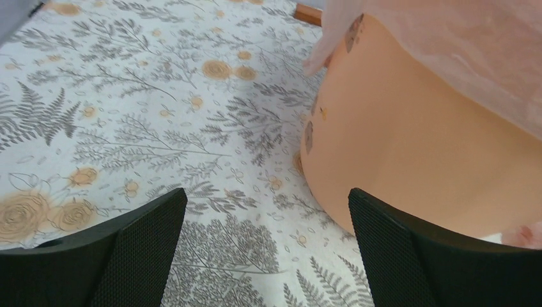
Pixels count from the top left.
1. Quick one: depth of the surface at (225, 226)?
26.5 centimeters or so.
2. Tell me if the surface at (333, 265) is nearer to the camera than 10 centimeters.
no
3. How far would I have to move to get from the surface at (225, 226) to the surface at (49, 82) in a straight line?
About 25.9 centimeters, straight-line.
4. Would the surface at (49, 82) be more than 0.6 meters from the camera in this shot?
no
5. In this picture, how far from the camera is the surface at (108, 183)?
The depth is 26.1 centimeters.
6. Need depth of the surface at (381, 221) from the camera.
10.7 centimeters or so.
